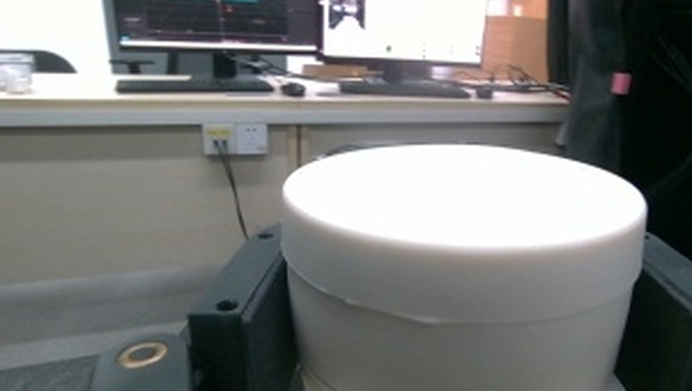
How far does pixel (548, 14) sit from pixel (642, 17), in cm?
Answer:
43.5 centimetres
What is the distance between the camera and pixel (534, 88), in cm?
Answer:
185.5 centimetres
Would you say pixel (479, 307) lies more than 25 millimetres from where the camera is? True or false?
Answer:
true
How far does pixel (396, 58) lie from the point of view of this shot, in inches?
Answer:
70.2 inches
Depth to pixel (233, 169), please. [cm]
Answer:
149.0 centimetres
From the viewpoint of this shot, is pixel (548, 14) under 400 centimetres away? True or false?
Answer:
true
